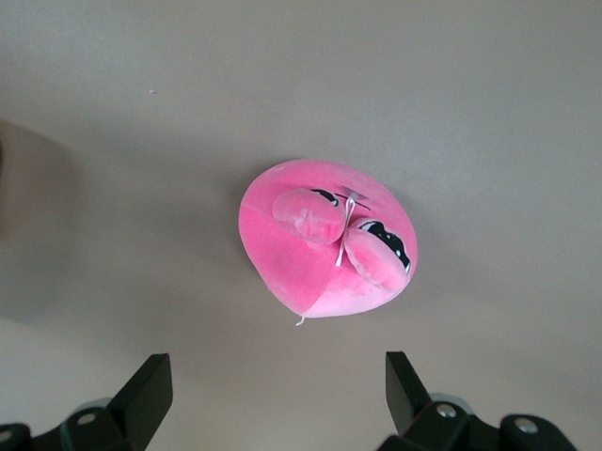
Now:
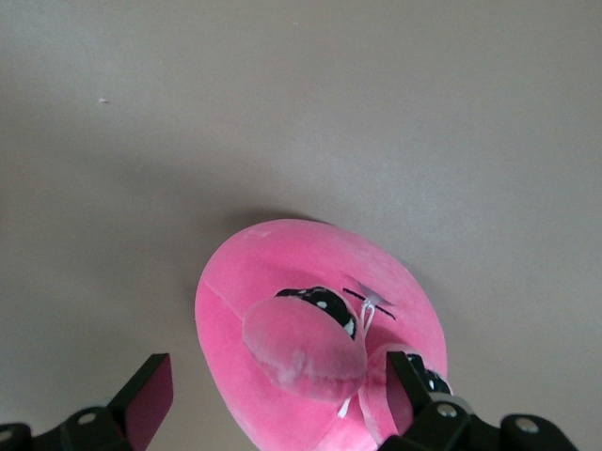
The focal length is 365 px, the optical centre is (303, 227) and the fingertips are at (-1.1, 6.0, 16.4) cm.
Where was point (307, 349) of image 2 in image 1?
[308, 207]
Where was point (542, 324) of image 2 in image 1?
[497, 223]
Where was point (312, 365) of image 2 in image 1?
[311, 214]
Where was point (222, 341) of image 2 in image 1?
[260, 236]
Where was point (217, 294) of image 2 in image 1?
[253, 209]
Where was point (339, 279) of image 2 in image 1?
[331, 188]
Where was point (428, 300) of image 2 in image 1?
[400, 204]
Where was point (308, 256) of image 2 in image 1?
[310, 177]
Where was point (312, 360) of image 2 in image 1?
[311, 212]
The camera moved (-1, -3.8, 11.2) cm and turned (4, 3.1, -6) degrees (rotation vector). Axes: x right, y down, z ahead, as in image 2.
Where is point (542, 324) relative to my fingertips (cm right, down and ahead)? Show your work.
Same point in image 1: (497, 223)
Lens distortion: small
Without the rotation = (497, 223) rotated by (-4, -3.1, 6) degrees = (471, 267)
Shift in x = 471 - 542 = -71 px
Pixels from centre = 471 - 303 = 168 px
Depth = (focal length * move right - pixels from centre * move ahead) / shift = (365 * (-1) - 168 * 11.2) / (-71) = (-365 - 1881.6) / (-71) = -2246.6 / (-71) = 31.6 cm
Right of the camera ~ 21.0 cm
Down from the camera ~ 8.5 cm
Offset = (right, down, depth) - fingertips = (21.0, 8.5, 31.6) - (-1.1, 6.0, 16.4) = (22.1, 2.5, 15.2) cm
Would the fingertips close on that exact spot? no
